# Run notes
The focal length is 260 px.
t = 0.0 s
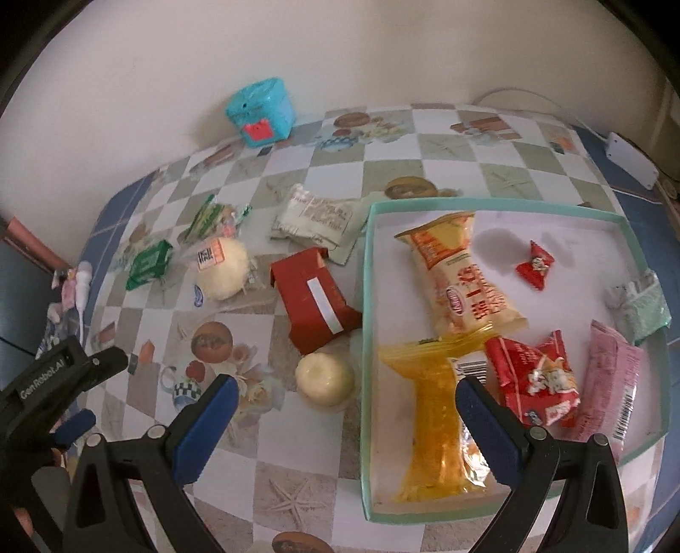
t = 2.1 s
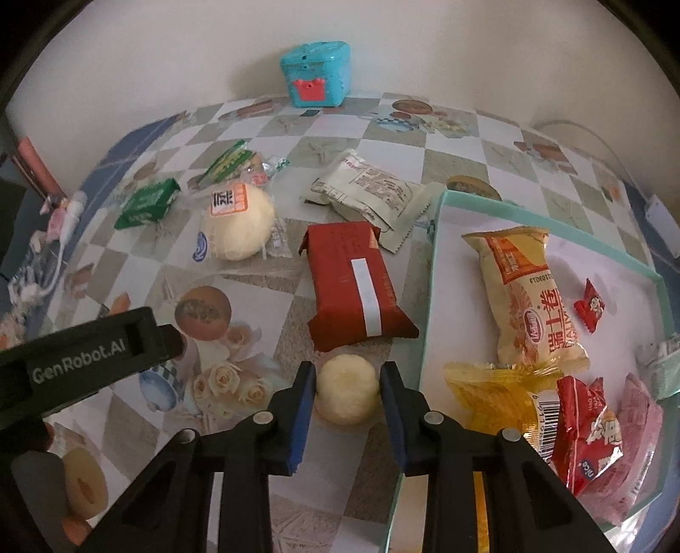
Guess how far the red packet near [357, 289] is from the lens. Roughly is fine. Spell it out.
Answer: fourteen centimetres
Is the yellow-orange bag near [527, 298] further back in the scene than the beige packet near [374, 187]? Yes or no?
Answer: no
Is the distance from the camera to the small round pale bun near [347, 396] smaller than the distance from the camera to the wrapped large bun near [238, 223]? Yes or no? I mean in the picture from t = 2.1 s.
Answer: yes
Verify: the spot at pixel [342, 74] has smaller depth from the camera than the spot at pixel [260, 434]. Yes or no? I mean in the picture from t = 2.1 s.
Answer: no
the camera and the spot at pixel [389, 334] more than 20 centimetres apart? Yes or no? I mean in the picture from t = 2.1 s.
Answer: no
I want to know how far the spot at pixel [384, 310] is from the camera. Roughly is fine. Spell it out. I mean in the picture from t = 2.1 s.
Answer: thirteen centimetres
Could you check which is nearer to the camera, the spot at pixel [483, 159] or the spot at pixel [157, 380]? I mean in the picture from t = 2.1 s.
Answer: the spot at pixel [157, 380]
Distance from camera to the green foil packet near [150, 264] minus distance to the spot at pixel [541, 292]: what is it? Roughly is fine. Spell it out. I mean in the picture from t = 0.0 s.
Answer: eight centimetres
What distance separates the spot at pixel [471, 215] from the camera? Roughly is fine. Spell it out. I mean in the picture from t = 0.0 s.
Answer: eighteen centimetres
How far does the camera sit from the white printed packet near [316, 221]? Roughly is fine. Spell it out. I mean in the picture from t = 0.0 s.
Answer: twenty-three centimetres
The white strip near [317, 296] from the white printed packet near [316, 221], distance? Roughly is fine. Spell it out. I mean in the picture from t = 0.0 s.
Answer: eight centimetres
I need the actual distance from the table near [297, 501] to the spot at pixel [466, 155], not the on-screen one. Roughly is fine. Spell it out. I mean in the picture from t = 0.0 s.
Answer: thirty-eight centimetres
